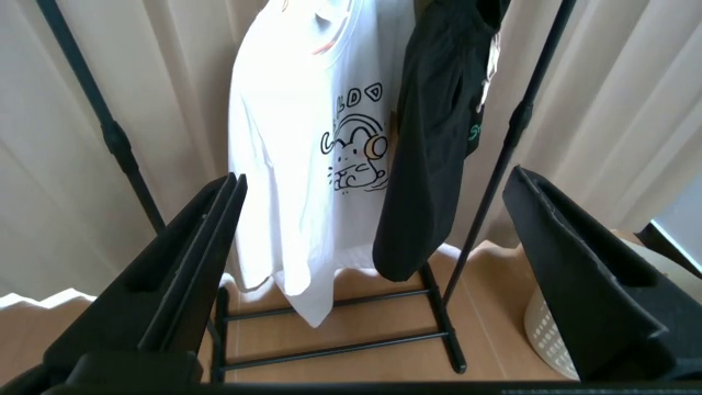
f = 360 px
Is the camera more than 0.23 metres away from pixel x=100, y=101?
yes
